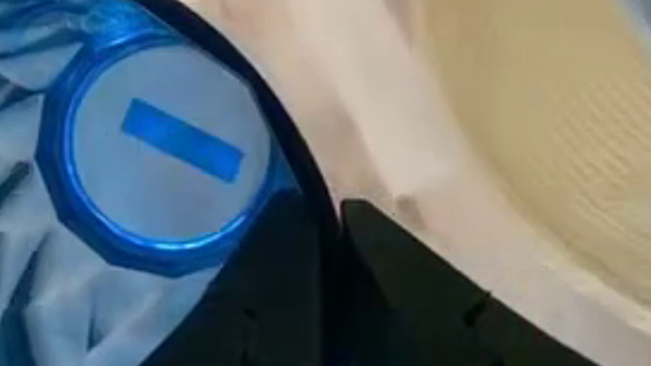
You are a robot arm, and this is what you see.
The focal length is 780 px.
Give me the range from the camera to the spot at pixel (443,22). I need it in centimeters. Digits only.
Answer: 38.1
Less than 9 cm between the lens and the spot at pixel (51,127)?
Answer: no
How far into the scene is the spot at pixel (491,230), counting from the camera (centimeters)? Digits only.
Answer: 36.4
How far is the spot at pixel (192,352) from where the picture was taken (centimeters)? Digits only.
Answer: 6.5
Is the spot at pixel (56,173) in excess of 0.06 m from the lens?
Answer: yes
